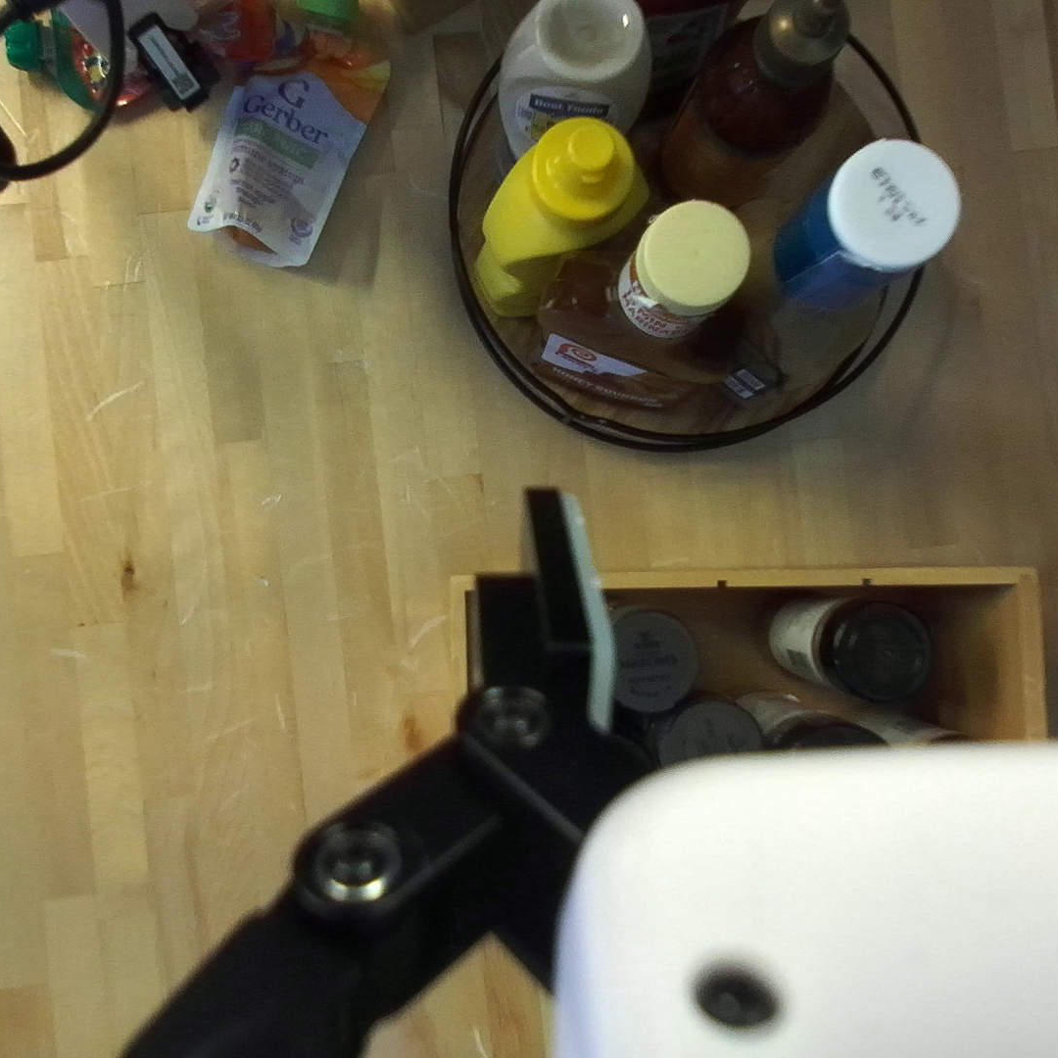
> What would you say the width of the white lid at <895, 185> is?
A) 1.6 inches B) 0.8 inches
A
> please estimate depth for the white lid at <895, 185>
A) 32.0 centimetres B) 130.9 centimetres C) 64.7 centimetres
A
